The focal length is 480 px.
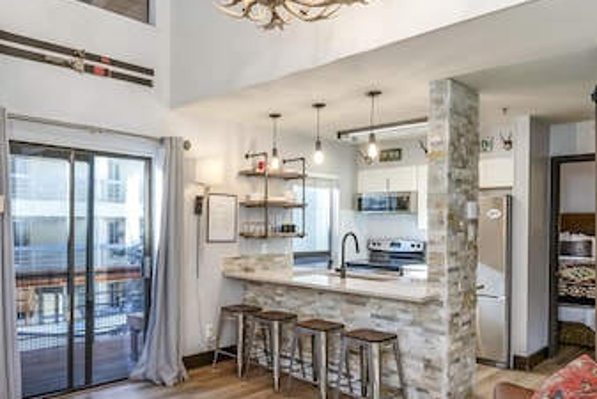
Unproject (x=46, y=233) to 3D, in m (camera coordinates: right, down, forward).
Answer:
(-2.18, 0.29, 3.86)

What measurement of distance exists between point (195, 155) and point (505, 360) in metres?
3.88

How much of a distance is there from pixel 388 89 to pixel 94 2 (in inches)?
108

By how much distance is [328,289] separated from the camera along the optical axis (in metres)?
4.32

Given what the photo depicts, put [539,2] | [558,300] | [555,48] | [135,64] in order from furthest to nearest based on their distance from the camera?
[558,300], [135,64], [555,48], [539,2]

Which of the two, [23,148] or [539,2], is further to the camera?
[23,148]

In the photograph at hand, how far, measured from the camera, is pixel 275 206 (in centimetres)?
562

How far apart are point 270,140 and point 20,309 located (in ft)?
10.7

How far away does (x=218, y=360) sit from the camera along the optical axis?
5043 mm

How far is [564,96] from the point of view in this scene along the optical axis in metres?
4.61

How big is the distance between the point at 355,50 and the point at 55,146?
2.55 metres

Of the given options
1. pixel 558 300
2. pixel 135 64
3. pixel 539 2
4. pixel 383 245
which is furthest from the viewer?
pixel 383 245

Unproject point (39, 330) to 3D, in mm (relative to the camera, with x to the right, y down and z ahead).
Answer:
(-2265, 1143, 3850)

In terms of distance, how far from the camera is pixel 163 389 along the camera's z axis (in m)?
4.19

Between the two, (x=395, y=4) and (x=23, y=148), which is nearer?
(x=395, y=4)

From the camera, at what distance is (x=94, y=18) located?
13.7 feet

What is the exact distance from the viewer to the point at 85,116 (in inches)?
157

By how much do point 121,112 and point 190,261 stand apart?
5.28ft

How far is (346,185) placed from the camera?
24.2 ft

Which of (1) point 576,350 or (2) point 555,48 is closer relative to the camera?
(2) point 555,48

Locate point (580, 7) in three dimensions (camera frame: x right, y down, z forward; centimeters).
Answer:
(140, -97, 280)

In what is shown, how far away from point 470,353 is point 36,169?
3982mm

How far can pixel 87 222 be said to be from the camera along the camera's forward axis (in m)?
4.12
